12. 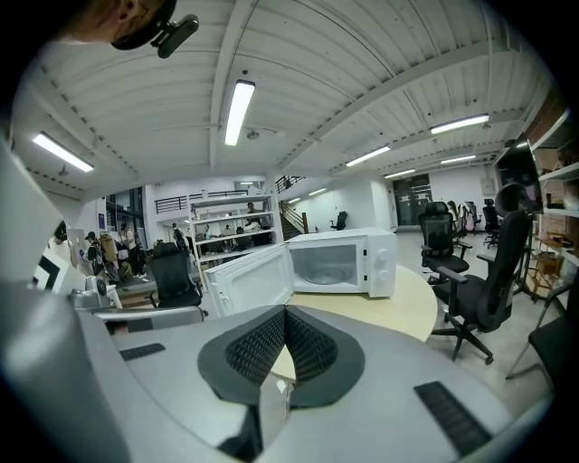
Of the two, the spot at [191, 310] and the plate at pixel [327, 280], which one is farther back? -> the plate at pixel [327, 280]
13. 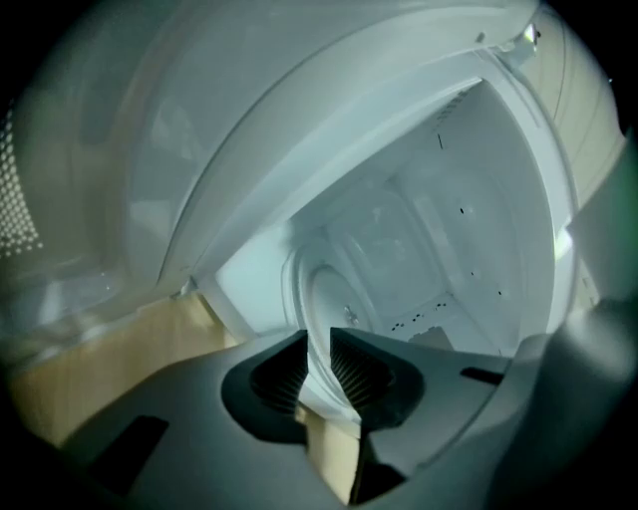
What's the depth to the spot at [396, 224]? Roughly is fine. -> 0.3 m
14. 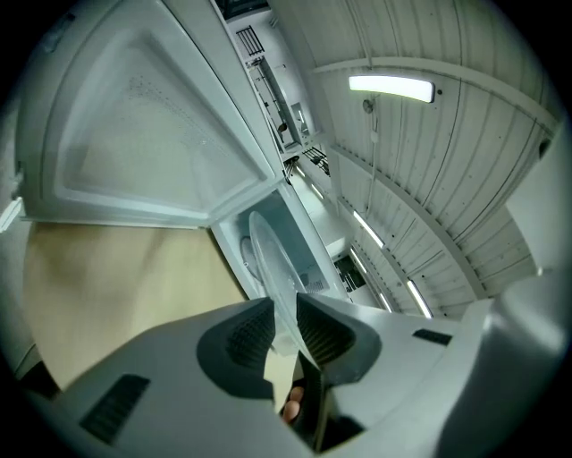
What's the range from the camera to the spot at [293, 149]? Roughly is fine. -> 2.8 m
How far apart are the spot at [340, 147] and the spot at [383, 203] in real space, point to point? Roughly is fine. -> 1.8 m
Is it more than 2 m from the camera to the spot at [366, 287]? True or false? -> true
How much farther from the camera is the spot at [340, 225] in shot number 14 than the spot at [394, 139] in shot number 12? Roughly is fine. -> 1.7 m
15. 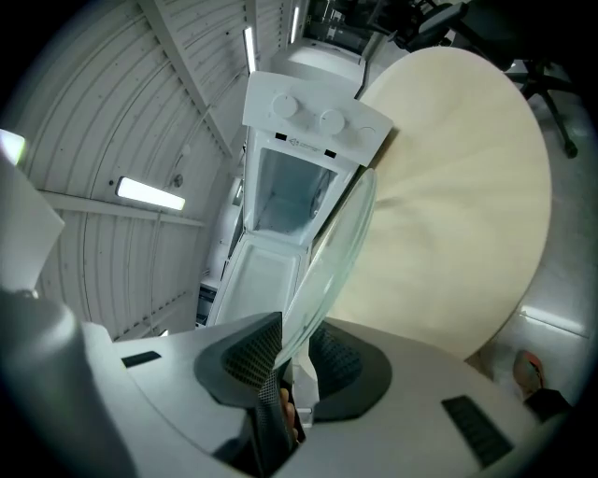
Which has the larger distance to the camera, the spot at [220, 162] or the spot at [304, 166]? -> the spot at [220, 162]
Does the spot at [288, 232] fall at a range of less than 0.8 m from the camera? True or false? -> true
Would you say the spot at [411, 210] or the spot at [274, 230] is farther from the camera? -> the spot at [274, 230]
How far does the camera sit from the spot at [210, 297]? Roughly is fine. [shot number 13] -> 0.1 m
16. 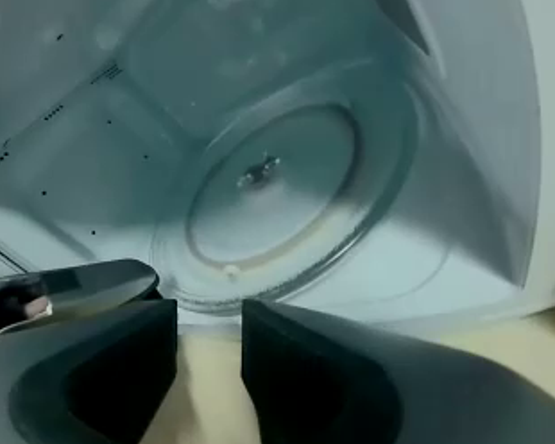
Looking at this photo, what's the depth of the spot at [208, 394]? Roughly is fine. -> 0.2 m
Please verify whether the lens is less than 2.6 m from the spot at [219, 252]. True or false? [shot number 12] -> false
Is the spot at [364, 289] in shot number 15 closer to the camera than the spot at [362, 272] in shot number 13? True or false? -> true
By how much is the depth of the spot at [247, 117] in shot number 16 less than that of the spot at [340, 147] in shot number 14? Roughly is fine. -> 2.8 m
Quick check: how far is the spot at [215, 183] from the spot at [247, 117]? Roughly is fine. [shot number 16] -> 0.1 m
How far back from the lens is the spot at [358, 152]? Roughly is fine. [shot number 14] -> 2.5 m
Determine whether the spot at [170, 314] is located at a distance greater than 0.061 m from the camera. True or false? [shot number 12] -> true
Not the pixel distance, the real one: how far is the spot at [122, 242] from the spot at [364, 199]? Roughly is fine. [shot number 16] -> 0.2 m
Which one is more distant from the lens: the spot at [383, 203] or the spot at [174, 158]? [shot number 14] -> the spot at [383, 203]
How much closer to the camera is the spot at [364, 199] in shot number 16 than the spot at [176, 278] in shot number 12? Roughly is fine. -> 1.3 m
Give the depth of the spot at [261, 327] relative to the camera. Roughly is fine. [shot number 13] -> 0.1 m
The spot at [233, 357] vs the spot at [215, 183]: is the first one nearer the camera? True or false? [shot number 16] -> true
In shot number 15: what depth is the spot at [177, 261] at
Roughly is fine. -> 2.6 m
